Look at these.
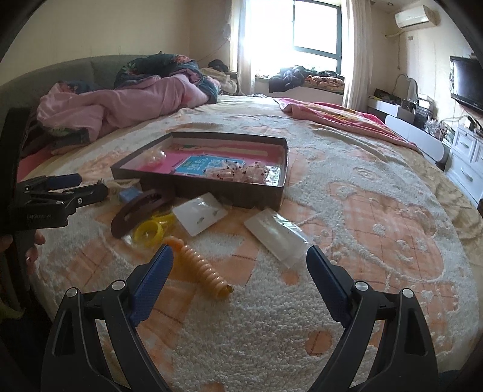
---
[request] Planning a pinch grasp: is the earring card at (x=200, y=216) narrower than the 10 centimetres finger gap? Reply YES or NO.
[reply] YES.
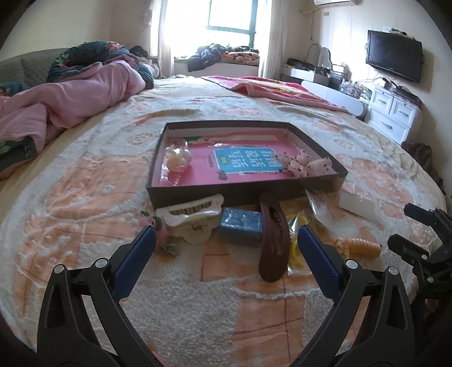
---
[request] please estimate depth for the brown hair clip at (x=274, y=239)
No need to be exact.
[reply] Estimated at 15 centimetres.
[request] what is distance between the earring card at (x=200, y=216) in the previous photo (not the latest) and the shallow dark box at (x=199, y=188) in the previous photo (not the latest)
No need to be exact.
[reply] Roughly 5 centimetres.
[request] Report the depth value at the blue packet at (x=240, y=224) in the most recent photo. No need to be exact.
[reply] 16 centimetres.
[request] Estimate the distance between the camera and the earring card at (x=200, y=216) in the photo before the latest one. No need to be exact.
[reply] That's 21 centimetres.
